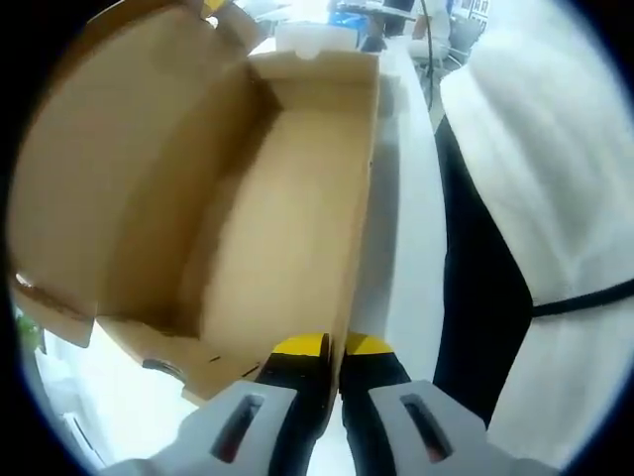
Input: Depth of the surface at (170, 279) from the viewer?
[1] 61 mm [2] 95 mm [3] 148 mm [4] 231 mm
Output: [3]
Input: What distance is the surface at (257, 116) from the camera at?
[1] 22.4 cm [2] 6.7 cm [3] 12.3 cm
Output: [1]
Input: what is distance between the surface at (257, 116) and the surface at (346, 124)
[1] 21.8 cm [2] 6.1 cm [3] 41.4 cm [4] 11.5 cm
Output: [4]
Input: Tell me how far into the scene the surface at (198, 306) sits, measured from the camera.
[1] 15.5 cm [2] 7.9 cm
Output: [1]
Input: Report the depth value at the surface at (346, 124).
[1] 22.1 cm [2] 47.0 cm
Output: [1]
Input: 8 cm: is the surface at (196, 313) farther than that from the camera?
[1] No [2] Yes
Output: [2]
